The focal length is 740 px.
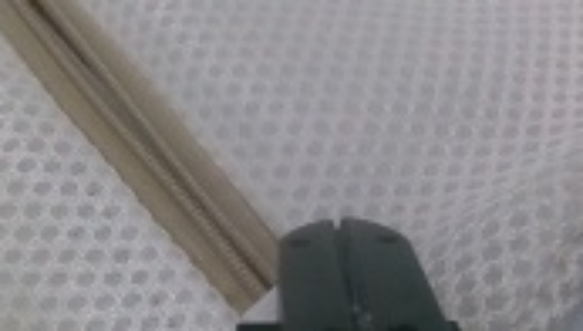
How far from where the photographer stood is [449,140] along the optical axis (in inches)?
4.62

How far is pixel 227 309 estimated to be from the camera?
0.315 ft

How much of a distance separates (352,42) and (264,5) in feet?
0.069

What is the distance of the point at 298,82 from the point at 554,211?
5.0cm

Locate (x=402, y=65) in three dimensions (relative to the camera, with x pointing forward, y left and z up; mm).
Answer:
(132, -19, 17)

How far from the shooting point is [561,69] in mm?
128

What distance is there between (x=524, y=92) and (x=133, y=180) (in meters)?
0.065

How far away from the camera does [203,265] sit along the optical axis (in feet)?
0.329

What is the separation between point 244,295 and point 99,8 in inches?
2.94

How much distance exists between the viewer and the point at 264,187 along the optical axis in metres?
0.111

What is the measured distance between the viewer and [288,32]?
141mm

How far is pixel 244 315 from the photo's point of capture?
9.5 cm

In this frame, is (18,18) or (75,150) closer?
(75,150)

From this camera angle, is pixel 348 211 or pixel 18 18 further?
pixel 18 18

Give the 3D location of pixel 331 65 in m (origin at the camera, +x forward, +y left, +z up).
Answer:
(0.133, -0.007, 0.017)

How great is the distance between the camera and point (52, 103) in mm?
123

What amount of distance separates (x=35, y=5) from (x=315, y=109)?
67 millimetres

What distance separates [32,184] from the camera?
10.6 centimetres

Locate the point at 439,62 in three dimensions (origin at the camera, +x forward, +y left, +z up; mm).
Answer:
(132, -26, 18)
